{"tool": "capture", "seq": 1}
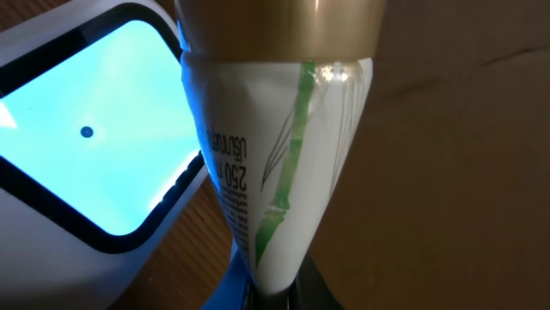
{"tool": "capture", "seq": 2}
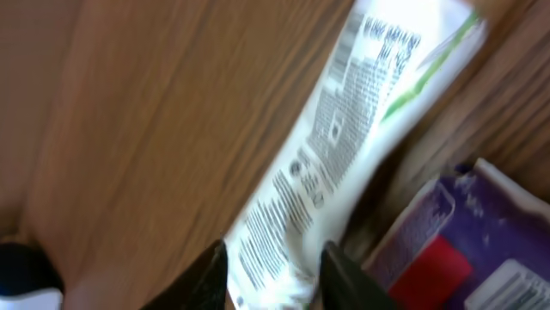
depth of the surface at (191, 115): 212mm
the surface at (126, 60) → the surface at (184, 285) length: 246mm
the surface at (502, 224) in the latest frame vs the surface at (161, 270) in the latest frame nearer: the surface at (502, 224) in the latest frame
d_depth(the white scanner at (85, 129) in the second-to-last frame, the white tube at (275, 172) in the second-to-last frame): 36mm
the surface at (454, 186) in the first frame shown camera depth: 216mm
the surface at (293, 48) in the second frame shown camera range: 165mm
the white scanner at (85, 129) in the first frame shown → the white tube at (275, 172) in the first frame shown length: 76mm
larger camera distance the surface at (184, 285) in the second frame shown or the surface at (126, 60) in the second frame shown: the surface at (126, 60) in the second frame shown
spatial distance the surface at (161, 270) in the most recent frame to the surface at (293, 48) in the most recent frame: 211mm
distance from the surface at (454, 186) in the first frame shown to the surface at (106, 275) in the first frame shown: 234mm
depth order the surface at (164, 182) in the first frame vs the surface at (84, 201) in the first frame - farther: the surface at (164, 182) in the first frame
